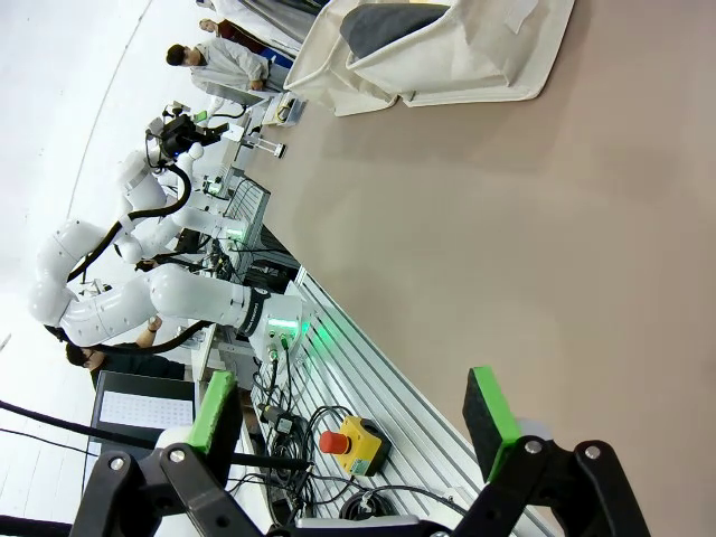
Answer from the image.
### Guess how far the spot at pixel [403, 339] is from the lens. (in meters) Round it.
0.45 meters.

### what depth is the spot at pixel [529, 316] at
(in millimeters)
315 millimeters.

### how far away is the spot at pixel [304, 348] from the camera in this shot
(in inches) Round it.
39 inches.

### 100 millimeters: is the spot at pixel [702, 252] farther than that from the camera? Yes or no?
Yes.

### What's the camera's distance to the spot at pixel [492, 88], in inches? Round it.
15 inches.

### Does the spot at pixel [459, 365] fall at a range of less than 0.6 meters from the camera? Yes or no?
Yes.

